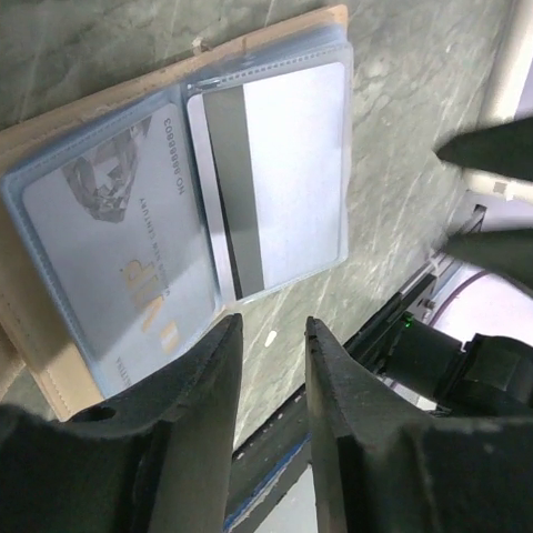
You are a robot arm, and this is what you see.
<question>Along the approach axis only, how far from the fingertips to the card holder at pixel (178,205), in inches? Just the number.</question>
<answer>1.3</answer>
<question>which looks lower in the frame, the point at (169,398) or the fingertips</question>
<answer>The point at (169,398).</answer>
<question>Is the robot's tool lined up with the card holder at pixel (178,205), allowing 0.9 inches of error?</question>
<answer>No.</answer>
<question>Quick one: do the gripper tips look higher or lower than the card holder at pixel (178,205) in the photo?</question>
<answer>Lower.</answer>
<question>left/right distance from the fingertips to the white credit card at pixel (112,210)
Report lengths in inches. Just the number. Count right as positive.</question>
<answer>-1.7</answer>
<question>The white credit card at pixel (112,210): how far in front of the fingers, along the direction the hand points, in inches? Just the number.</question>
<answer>0.5</answer>
